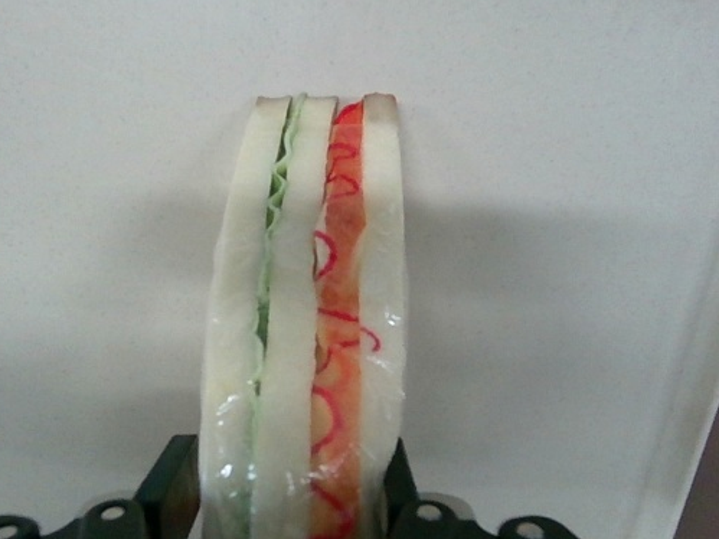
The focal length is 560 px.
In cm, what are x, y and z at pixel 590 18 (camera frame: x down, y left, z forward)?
(-8.4, -7.7, 19.1)

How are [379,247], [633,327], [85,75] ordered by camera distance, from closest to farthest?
[379,247] < [85,75] < [633,327]

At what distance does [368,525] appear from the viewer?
0.425ft

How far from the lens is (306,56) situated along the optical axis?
0.183m

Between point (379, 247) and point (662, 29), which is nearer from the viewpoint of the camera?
point (379, 247)

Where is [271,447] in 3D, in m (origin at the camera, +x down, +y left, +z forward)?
(0.041, 0.020, 0.127)

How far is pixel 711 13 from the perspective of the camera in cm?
19.6

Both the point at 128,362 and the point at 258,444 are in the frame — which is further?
the point at 128,362

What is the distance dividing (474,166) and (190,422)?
0.144m

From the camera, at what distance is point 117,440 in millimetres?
211

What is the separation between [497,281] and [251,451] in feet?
0.398

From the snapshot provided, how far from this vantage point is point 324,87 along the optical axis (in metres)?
0.187

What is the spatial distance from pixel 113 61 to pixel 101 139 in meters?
0.025

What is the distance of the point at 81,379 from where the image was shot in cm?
20.3

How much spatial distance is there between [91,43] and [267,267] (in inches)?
3.93

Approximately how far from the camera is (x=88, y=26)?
0.172 metres

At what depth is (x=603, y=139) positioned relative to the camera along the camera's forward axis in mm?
203

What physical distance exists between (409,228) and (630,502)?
6.44 inches

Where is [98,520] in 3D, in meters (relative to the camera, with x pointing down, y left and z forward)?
(0.051, 0.053, 0.109)

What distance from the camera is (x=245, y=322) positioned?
0.136 m

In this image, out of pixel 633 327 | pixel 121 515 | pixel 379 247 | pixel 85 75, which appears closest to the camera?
pixel 121 515

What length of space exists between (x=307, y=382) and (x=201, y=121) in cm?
10.1
